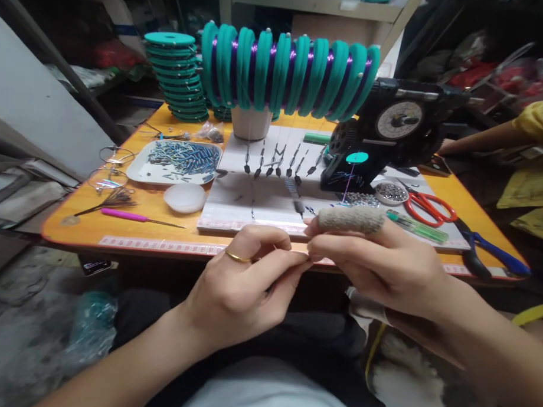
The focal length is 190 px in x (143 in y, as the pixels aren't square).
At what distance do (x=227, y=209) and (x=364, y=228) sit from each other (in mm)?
188

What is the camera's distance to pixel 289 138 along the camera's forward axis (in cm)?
39.6

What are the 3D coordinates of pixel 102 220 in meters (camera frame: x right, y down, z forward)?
(-0.233, 0.031, 0.248)

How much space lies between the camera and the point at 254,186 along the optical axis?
0.968 feet

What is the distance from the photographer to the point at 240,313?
11.4cm

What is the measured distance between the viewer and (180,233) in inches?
9.87

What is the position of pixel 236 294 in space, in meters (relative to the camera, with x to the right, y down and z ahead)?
(-0.021, 0.072, 0.112)

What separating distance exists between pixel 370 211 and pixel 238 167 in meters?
0.255

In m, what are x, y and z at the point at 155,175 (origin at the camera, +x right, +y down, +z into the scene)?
(-0.194, -0.063, 0.305)

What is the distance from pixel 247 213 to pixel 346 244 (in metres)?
0.172

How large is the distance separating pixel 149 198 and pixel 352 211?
28.1 cm

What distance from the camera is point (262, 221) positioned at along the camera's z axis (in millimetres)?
258

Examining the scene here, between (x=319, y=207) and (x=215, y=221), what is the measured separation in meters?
0.154

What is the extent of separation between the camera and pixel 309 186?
318 millimetres

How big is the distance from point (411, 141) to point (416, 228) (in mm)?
163

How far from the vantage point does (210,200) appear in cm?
26.9

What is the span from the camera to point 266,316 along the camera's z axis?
135 millimetres

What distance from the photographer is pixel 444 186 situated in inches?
16.03
